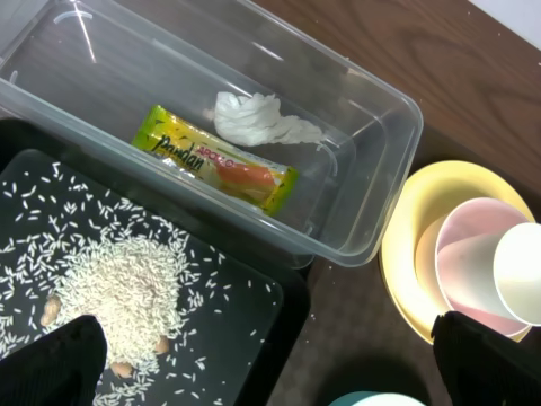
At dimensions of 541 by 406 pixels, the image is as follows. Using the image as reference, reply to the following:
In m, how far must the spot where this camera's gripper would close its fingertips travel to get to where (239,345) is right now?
0.222

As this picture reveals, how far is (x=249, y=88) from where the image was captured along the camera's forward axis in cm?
33.8

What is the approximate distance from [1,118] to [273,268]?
0.234m

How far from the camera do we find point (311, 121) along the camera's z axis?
0.335m

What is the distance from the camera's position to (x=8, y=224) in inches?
10.80

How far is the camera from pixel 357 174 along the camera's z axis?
317mm

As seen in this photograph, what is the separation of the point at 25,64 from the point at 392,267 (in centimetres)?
36.4

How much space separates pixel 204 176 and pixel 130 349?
0.484ft

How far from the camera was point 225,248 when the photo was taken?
30.9 centimetres

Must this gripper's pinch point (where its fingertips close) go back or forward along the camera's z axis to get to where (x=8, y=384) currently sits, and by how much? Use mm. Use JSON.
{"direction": "back", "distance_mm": 34}

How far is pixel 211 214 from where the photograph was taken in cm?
29.5

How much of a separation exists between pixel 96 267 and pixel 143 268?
3.6 cm

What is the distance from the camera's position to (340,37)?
0.387 meters

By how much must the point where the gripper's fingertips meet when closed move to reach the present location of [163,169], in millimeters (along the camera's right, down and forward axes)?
(-62, -54, 123)

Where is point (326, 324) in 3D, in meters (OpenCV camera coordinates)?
(0.049, 0.106, 0.321)

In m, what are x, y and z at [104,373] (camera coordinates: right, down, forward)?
(-0.125, 0.128, 0.271)

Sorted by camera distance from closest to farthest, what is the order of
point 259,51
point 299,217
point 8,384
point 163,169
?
point 8,384 → point 163,169 → point 259,51 → point 299,217

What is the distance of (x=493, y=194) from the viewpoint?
0.374m

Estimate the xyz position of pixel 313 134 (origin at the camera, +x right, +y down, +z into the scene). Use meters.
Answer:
(0.039, -0.061, 0.328)

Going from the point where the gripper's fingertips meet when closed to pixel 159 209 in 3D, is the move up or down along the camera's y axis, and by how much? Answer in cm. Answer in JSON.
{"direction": "up", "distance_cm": 2.9}

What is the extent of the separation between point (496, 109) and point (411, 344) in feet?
0.928

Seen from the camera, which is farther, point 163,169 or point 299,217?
point 299,217

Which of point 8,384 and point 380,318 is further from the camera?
point 380,318

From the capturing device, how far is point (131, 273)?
0.288m

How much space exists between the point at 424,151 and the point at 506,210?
0.094m

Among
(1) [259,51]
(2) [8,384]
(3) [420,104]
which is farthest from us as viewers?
(3) [420,104]
